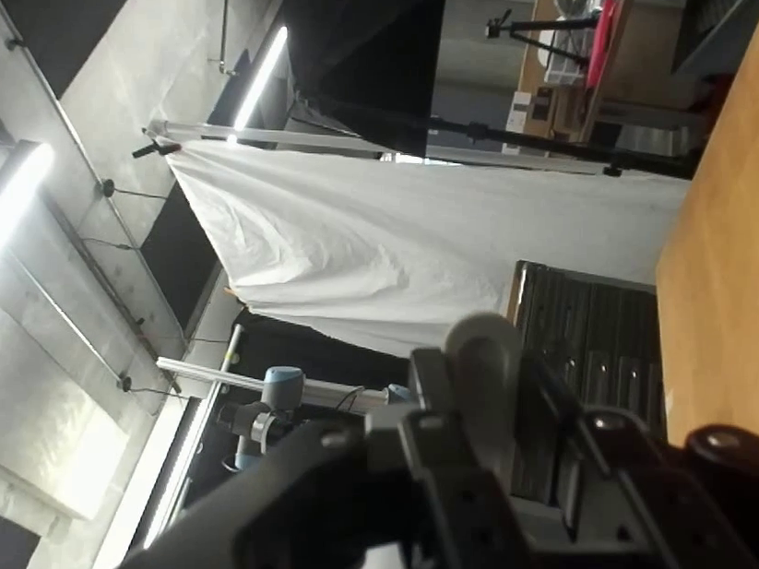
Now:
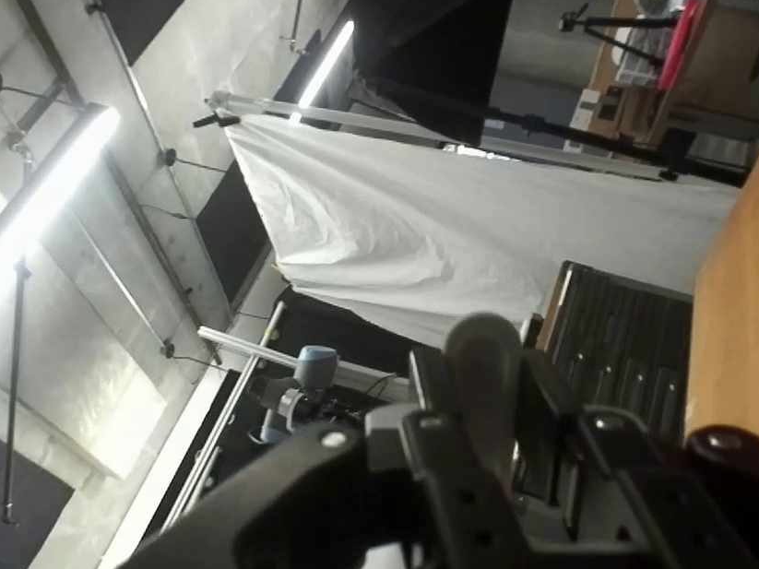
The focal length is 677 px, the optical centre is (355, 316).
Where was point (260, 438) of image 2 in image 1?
[235, 466]
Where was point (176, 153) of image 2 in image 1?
[114, 183]
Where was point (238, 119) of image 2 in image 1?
[178, 146]
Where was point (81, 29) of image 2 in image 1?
[3, 65]
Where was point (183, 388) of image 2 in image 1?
[143, 421]
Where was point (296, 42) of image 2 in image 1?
[225, 64]
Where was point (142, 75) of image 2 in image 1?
[71, 107]
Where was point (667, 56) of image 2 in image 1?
[591, 55]
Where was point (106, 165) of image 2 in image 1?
[43, 202]
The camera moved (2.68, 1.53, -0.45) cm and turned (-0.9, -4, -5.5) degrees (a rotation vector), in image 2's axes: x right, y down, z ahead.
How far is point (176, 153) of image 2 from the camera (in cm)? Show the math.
Same point in image 1: (114, 183)
Lens distortion: small
With the camera's turn undone = (114, 183) rotated by (0.9, 4, 5.5) degrees = (179, 155)
Disparity in x = 179 − 176 = 3 px, too small to triangulate
Depth ≈ 416.3 cm
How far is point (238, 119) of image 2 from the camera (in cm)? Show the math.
Same point in image 1: (178, 146)
Lens distortion: small
With the camera's turn undone = (178, 146) rotated by (0.9, 4, 5.5) degrees = (244, 123)
Disparity in x = 244 − 238 = 6 px, too small to triangulate
Depth ≈ 231.9 cm
